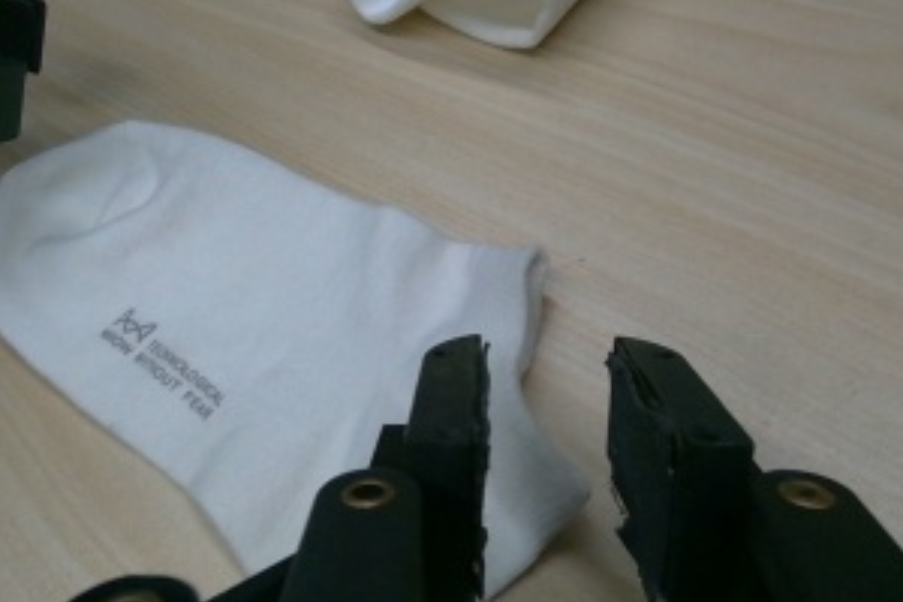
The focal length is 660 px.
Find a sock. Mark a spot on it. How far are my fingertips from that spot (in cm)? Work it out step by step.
Where the fingertips would meet: at (541, 386), depth: about 11.2 cm
Sock: at (221, 299), depth: about 16.6 cm
Forward = object depth - fingertip depth = 16.6 - 11.2 = 5.4 cm
Right of the fingertips: about -7.7 cm
Down from the fingertips: about -1.9 cm
Distance = sqrt(forward^2 + right^2 + down^2) = sqrt(5.4^2 + (-7.7)^2 + (-1.9)^2) = 9.6 cm
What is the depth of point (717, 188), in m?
0.159
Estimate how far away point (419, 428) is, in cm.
7.6
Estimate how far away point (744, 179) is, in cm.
15.9
